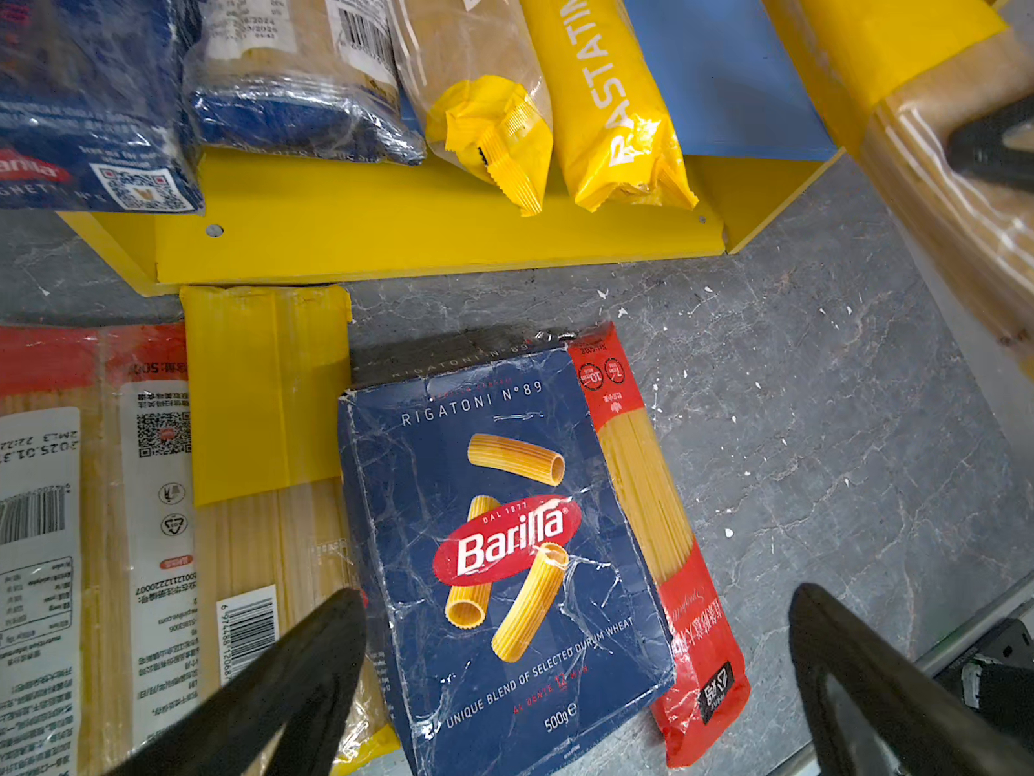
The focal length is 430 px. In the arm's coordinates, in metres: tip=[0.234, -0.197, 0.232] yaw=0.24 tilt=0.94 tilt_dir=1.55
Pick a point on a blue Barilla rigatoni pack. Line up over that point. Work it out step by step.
Blue Barilla rigatoni pack: pixel (521, 637)
Where the gripper would land: (474, 603)
Gap right in the picture ≈ 0.027 m
Gap up in the picture ≈ -0.017 m
Picture right, in the arm's axes = (cos(yaw), sin(yaw)) = (cos(0.24), sin(0.24)) = (0.971, 0.238)
Picture up, in the arm's axes = (-sin(yaw), cos(yaw)) = (-0.238, 0.971)
Move = gap right × picture right + gap up × picture up = 0.027 × (0.971, 0.238) + (-0.017) × (-0.238, 0.971) = (0.030, -0.010) m
New position = tip + move = (0.234, -0.197) + (0.030, -0.010) = (0.264, -0.207) m
Distance to move = √(0.030² + (-0.010)²) = 0.032 m
Lined up already (within 0.02 m)? 0.032 ≥ 0.02, so no
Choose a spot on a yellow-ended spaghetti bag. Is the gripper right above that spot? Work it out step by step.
Yellow-ended spaghetti bag: pixel (470, 71)
Where the gripper would land: (474, 603)
Gap right in the picture ≈ -0.037 m
Gap up in the picture ≈ 0.190 m
Picture right, in the arm's axes = (cos(yaw), sin(yaw)) = (cos(0.24), sin(0.24)) = (0.971, 0.238)
Picture up, in the arm's axes = (-sin(yaw), cos(yaw)) = (-0.238, 0.971)
Move = gap right × picture right + gap up × picture up = -0.037 × (0.971, 0.238) + 0.190 × (-0.238, 0.971) = (-0.081, 0.176) m
New position = tip + move = (0.234, -0.197) + (-0.081, 0.176) = (0.153, -0.021) m
Distance to move = √((-0.081)² + 0.176²) = 0.194 m
Lined up (within 0.02 m)? 0.194 ≥ 0.02, so no
